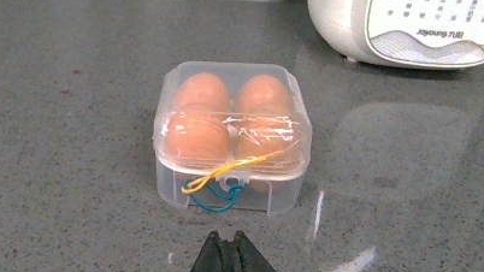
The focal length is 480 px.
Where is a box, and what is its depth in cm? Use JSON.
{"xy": [231, 117], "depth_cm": 29.8}
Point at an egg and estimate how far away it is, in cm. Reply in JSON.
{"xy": [205, 87], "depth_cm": 32.9}
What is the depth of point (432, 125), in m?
0.421
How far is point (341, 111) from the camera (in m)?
0.436
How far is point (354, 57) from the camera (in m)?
0.517
